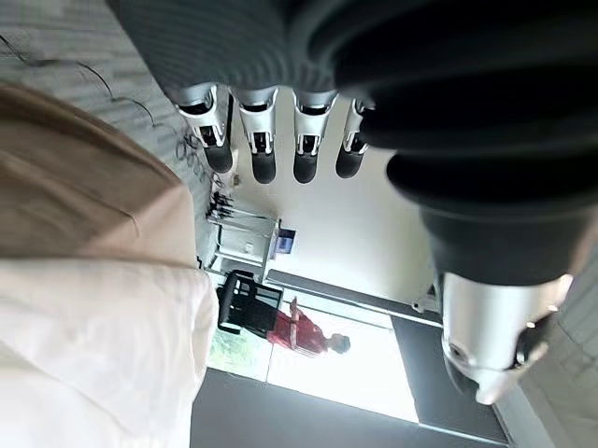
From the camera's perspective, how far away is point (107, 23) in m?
0.771

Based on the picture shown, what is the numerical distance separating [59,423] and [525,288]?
0.282 metres

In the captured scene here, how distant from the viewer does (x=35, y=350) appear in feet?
0.591

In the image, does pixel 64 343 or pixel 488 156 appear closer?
pixel 488 156

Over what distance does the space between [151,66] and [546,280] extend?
0.371 feet

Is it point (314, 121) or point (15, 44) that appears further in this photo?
point (15, 44)

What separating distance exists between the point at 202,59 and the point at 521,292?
9.5 centimetres

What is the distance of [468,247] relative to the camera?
6.7 centimetres

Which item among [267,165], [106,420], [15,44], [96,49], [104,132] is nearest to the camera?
[267,165]

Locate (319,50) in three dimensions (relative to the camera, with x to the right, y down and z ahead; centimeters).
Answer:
(0.3, -4.1, 6.3)

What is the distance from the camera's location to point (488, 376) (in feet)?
0.303

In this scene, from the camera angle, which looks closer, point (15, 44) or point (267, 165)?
point (267, 165)

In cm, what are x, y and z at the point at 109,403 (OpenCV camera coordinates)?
(-17.0, 14.2, 25.2)

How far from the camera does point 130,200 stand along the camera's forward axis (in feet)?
1.181

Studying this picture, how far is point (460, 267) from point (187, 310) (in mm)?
352

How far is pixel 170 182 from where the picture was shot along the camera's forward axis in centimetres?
42.4

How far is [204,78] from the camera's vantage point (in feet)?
0.266

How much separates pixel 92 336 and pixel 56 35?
78.4 centimetres

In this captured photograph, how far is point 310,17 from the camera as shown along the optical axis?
0.186ft

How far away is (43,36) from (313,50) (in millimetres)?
880

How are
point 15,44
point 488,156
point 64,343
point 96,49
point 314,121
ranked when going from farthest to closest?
1. point 96,49
2. point 15,44
3. point 64,343
4. point 314,121
5. point 488,156

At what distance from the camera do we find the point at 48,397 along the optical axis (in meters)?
0.186

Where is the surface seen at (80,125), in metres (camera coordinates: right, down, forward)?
(-0.329, -0.169, 0.426)
